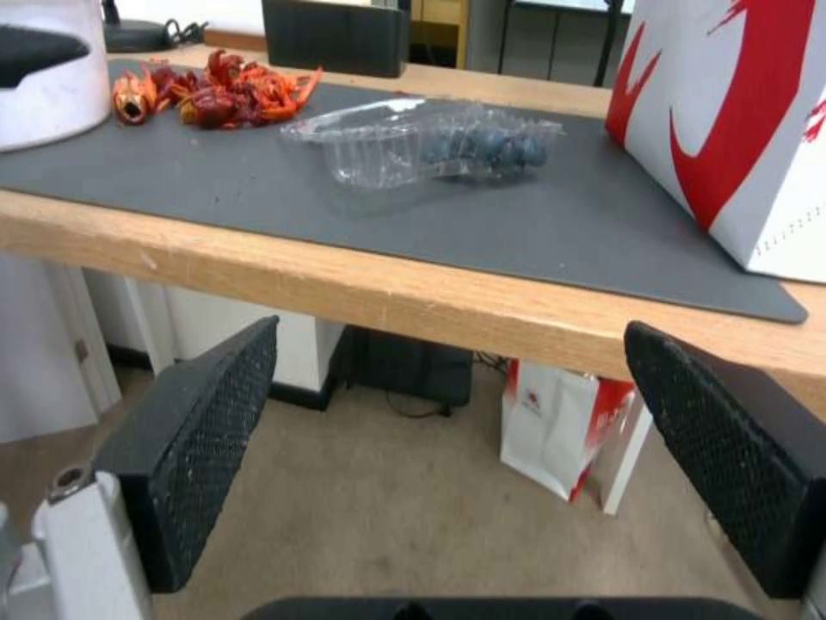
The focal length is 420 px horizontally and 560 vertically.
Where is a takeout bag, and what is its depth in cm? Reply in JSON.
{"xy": [560, 412], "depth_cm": 106.2}
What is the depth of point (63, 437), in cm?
118.3
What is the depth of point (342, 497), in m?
1.128
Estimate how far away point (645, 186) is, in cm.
39.7
